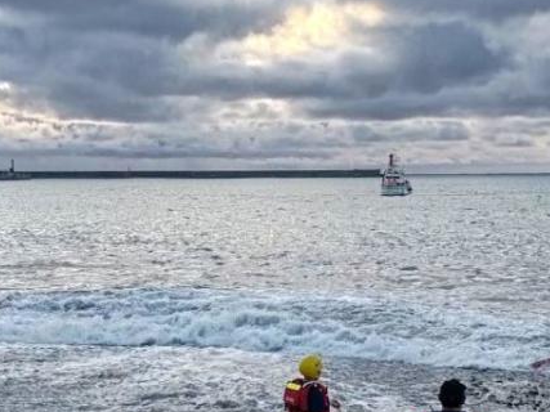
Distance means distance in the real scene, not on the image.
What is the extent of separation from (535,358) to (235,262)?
30.7 meters

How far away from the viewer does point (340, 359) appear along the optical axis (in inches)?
959

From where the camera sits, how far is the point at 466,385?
20942 mm

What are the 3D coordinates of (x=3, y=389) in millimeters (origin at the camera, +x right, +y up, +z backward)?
(-6111, -4132, -19902)

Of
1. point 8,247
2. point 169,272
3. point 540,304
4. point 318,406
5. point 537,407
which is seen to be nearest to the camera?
point 318,406

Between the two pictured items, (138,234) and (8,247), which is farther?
(138,234)

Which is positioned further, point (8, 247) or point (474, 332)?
point (8, 247)

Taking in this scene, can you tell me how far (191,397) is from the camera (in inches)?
758

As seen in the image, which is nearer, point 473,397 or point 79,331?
point 473,397

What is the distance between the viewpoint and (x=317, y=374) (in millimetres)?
10867

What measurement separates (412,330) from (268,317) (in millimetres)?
4659

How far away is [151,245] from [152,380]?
151 feet

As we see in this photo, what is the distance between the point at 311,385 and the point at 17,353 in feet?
51.9

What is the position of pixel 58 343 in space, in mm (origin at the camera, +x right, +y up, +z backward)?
(-6513, -4141, -26762)

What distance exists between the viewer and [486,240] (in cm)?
7068

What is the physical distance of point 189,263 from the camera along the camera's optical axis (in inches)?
2075

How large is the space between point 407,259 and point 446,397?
1832 inches

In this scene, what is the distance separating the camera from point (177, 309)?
103 ft

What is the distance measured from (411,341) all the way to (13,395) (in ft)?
39.3

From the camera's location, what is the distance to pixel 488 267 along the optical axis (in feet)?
162

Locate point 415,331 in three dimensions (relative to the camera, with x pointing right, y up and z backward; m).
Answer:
(4.40, -3.94, -27.78)

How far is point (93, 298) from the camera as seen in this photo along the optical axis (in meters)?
35.0

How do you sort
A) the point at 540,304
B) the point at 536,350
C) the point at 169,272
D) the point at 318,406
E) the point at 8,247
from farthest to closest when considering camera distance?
1. the point at 8,247
2. the point at 169,272
3. the point at 540,304
4. the point at 536,350
5. the point at 318,406
